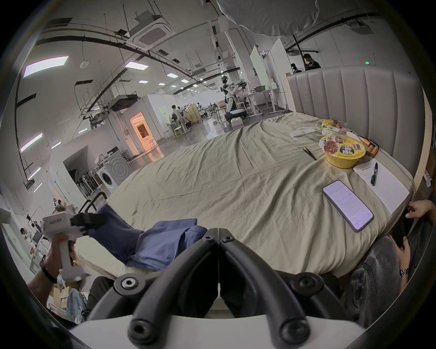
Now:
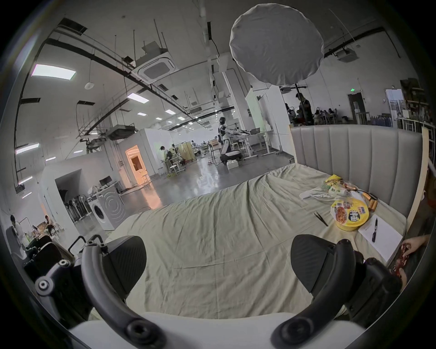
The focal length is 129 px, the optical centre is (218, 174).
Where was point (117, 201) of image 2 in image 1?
[124, 165]
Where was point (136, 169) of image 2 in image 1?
[143, 136]
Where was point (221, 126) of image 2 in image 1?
[223, 85]
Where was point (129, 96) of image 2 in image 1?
[127, 65]
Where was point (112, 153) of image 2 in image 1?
[116, 124]
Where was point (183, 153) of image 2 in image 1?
[188, 115]
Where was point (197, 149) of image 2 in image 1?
[203, 111]
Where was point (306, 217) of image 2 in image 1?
[293, 151]
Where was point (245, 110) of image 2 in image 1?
[251, 70]
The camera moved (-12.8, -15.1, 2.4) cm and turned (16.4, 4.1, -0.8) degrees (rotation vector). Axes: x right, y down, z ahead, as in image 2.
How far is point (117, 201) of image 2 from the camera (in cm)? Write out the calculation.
Same point in image 1: (124, 165)
Lens distortion: too large to triangulate
Depth ≈ 224.2 cm
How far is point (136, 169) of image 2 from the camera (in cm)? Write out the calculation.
Same point in image 1: (143, 136)
Lens distortion: too large to triangulate
Depth ≈ 688.6 cm
